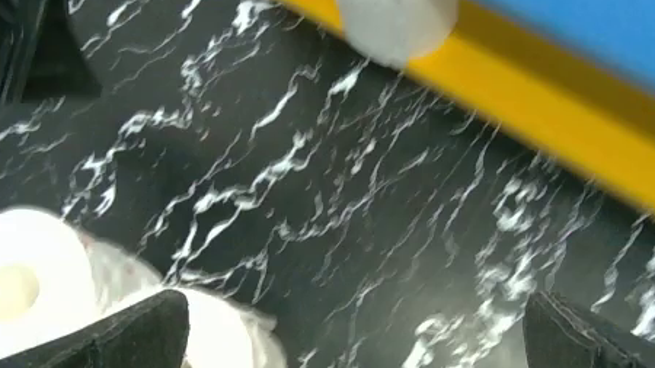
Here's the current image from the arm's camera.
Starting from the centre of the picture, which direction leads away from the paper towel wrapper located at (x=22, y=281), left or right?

right

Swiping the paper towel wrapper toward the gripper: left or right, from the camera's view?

right

